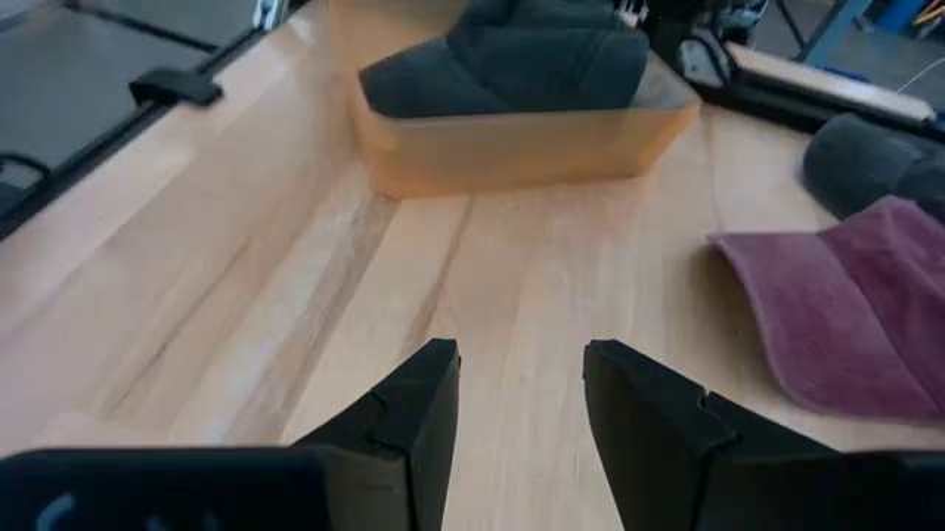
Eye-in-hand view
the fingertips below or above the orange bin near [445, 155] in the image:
Below.
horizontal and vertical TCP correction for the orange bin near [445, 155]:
0.03 metres left, 0.02 metres up.
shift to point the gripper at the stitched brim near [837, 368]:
0.19 metres right, 0.09 metres down.
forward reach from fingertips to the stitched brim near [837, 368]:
0.14 metres.
